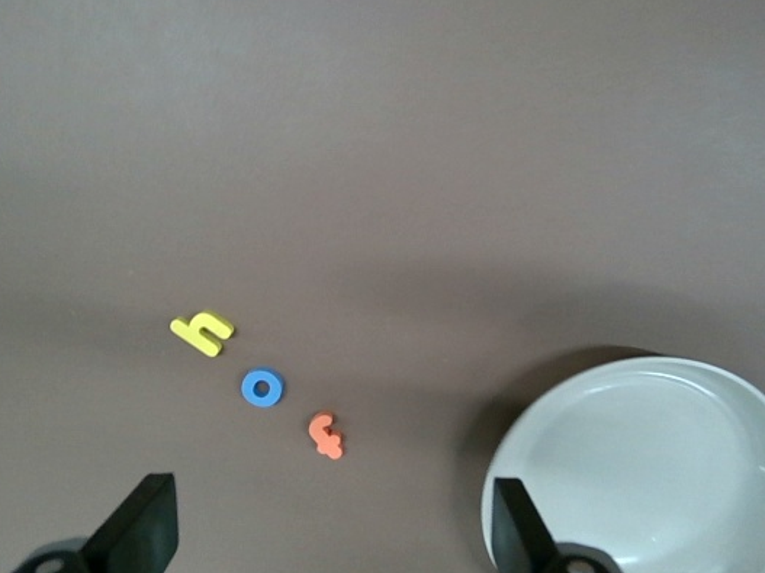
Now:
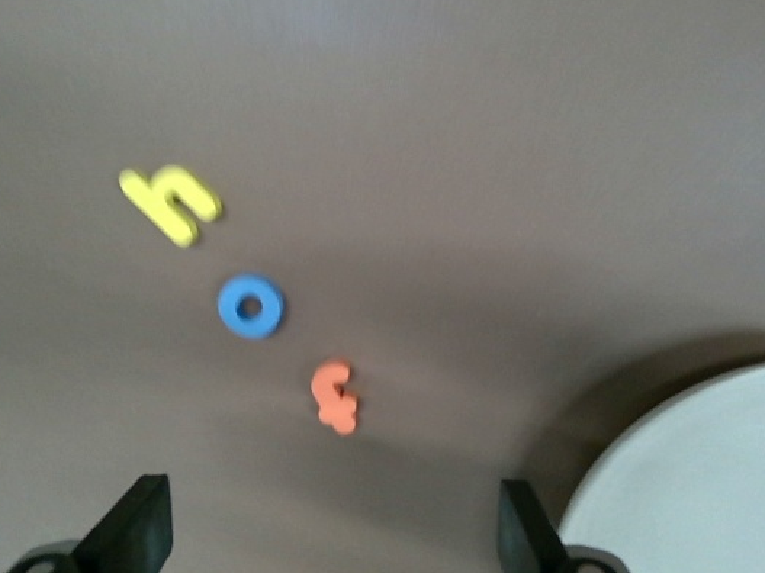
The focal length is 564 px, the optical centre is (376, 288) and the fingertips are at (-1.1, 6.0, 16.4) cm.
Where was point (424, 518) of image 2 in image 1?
[399, 506]
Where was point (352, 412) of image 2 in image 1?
[338, 444]
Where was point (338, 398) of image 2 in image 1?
[328, 436]
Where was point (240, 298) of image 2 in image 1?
[254, 383]
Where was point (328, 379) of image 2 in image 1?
[319, 424]
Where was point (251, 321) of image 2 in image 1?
[264, 396]
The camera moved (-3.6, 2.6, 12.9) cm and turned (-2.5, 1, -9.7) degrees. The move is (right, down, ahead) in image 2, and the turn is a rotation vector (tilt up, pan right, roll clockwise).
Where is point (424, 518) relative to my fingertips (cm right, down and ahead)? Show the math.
Match in image 1: (399, 506)
Lens distortion: small
Without the rotation = (399, 506) rotated by (2.5, -1, 9.7) degrees = (354, 478)
Shift in x = 354 - 424 = -70 px
Pixels from centre = 354 - 376 = -22 px
Depth = (focal length * move right - pixels from centre * move ahead) / shift = (564 * (-3.6) - (-22) * 12.9) / (-70) = (-2030.4 - (-283.8)) / (-70) = -1746.6 / (-70) = 25.0 cm
Right of the camera = (x - centre x) * depth / focal length = (424 - 376) * 25.0 / 564 = 2.1 cm
Down from the camera = (y - centre y) * depth / focal length = (518 - 288) * 25.0 / 564 = 10.2 cm
Offset = (right, down, depth) - fingertips = (2.1, 10.2, 25.0) - (-1.1, 6.0, 16.4) = (3.2, 4.2, 8.6) cm
Between the fingers? no
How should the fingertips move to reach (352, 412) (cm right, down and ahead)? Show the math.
Match in image 1: (338, 444)
Lens distortion: small
Without the rotation = (338, 444) rotated by (2.5, -1, 9.7) degrees = (305, 409)
Shift in x = 305 - 352 = -47 px
Pixels from centre = 305 - 376 = -71 px
Depth = (focal length * move right - pixels from centre * move ahead) / shift = (564 * (-3.6) - (-71) * 12.9) / (-47) = (-2030.4 - (-915.9)) / (-47) = -1114.5 / (-47) = 23.7 cm
Right of the camera = (x - centre x) * depth / focal length = (352 - 376) * 23.7 / 564 = -1.0 cm
Down from the camera = (y - centre y) * depth / focal length = (412 - 288) * 23.7 / 564 = 5.2 cm
Offset = (right, down, depth) - fingertips = (-1.0, 5.2, 23.7) - (-1.1, 6.0, 16.4) = (0.1, -0.8, 7.3) cm
Between the fingers? no
